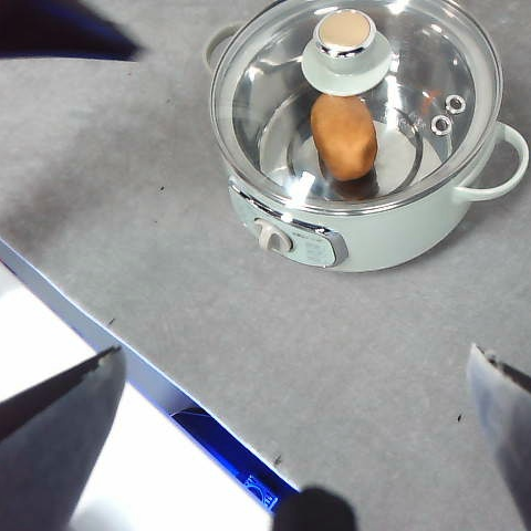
- Suppose the gripper picks items starting from the bottom of the frame and working up. Which of the potato or the sage-green knob does it pick second?
- The sage-green knob
- If the image were displayed upside down on a monitor, which of the sage-green knob or the potato would a viewer see further up the screen?
- The potato
